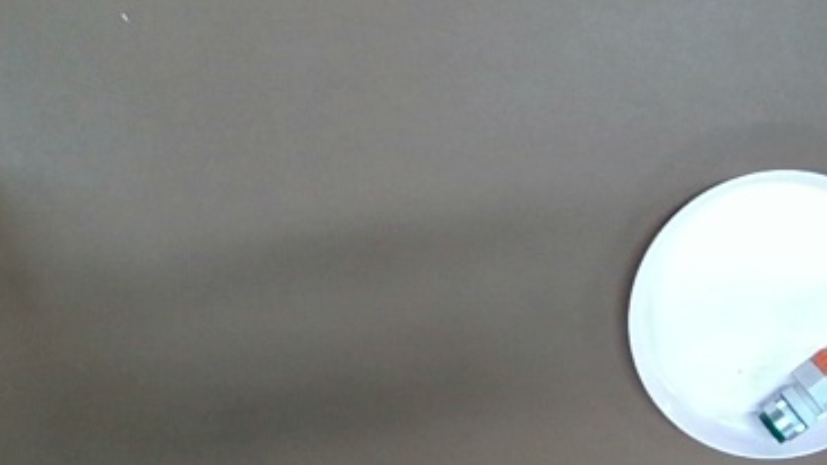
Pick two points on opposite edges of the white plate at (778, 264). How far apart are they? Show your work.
Real span ~ 18.2 cm
Opposite edges: (777, 171), (777, 457)
Span in the image = 457 - 171 = 286 px
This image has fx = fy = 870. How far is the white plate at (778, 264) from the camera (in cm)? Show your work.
Depth = focal length * real span / span in the image = 870 * 18.2 / 286 = 55.4 cm
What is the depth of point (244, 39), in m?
0.528
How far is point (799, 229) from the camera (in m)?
0.534
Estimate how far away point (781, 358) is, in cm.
55.5
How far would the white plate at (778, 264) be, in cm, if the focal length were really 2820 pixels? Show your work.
Depth = focal length * real span / span in the image = 2820 * 18.2 / 286 = 179.5 cm
